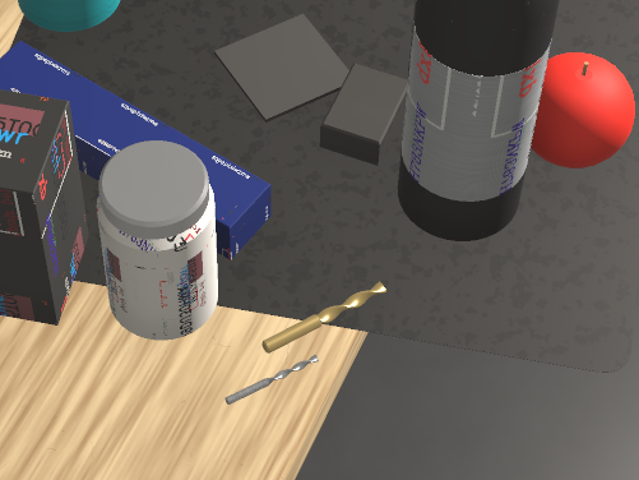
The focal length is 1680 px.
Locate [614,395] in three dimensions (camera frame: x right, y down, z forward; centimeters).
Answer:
(29.8, 15.7, 170.3)

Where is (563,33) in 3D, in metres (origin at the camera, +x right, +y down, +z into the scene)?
(0.163, -0.138, 1.123)

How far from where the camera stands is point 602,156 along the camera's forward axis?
102.4 centimetres

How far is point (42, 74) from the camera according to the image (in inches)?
41.21

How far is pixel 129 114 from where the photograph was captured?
1.029 meters

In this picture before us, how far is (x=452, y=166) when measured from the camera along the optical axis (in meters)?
0.964

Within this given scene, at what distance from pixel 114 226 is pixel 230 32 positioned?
0.852ft

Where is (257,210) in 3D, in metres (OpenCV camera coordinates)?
(-0.037, -0.018, 1.002)

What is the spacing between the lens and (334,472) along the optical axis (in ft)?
5.390

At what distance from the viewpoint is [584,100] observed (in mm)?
1005

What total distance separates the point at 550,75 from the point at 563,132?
0.118 feet

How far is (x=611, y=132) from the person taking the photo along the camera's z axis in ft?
3.321

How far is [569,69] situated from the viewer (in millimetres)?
1016

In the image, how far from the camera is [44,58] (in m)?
1.055

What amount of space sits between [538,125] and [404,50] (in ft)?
0.438
